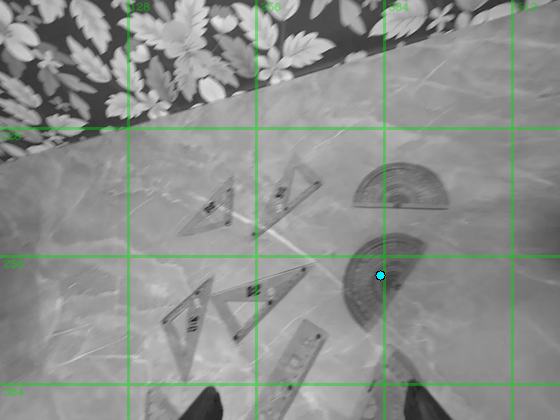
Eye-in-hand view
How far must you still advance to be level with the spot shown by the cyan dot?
about 183 mm
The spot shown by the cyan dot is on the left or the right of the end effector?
right
